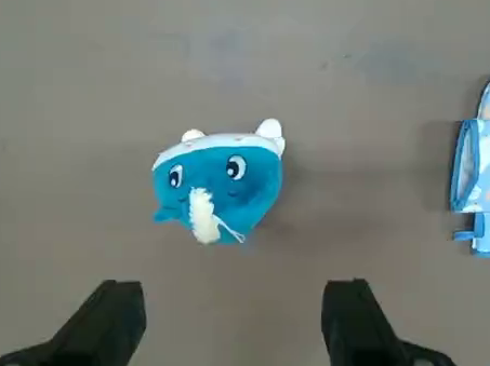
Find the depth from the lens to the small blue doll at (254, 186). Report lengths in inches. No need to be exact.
Somewhere near 16 inches.
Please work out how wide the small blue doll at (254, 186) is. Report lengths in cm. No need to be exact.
My estimate is 13 centimeters.
